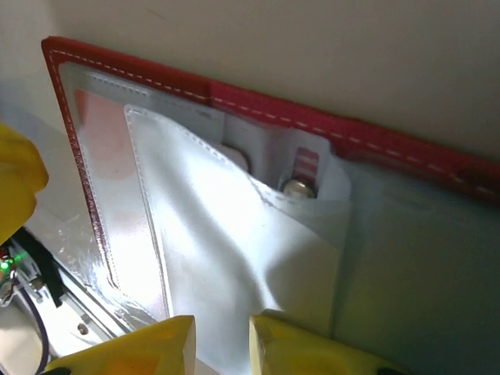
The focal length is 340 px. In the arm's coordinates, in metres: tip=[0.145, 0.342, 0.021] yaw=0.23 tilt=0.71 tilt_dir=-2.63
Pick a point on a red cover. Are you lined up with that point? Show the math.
Red cover: at (291, 105)
Where the gripper would land if it went straight down: (239, 316)
Error right in the picture ≈ 0.007 m
Error up in the picture ≈ 0.062 m
Picture right, in the arm's axes = (cos(yaw), sin(yaw)) = (cos(0.23), sin(0.23)) = (0.974, 0.228)
Picture up, in the arm's axes = (-sin(yaw), cos(yaw)) = (-0.228, 0.974)
Move = error right * picture right + error up * picture up = 0.007 * (0.974, 0.228) + 0.062 * (-0.228, 0.974) = (-0.007, 0.062) m
Target = tip + move = (0.145, 0.342) + (-0.007, 0.062) = (0.138, 0.404) m
Distance to move = sqrt((-0.007)^2 + 0.062^2) = 0.062 m
Lined up (within 0.02 m)? 0.062 >= 0.02, so no
